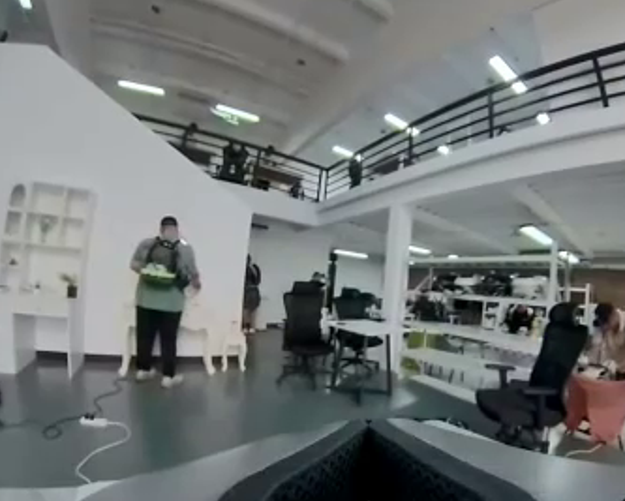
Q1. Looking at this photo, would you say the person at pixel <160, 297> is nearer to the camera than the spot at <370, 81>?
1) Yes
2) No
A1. 1

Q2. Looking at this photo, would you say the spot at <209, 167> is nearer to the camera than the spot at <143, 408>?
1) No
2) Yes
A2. 1

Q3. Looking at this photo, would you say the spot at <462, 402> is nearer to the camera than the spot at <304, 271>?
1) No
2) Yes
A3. 2

